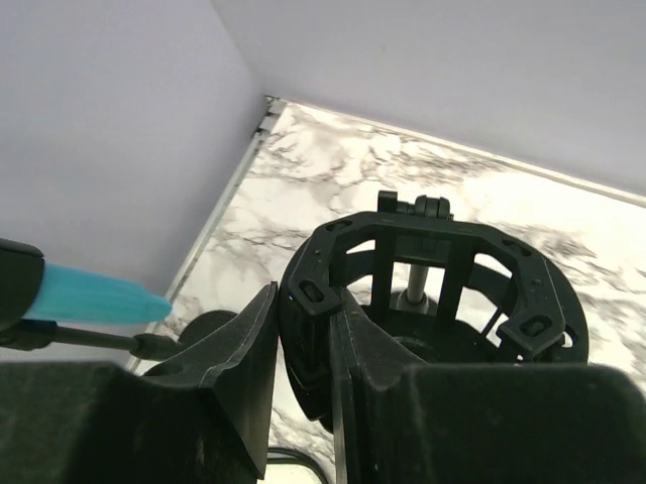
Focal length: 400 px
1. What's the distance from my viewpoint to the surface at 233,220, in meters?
roughly 0.540 meters
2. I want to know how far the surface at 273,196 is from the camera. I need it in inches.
roughly 21.2 inches
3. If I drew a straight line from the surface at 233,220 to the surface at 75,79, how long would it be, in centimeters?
roughly 24.0 centimeters
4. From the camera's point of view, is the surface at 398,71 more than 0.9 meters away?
no
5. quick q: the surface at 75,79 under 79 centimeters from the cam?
yes
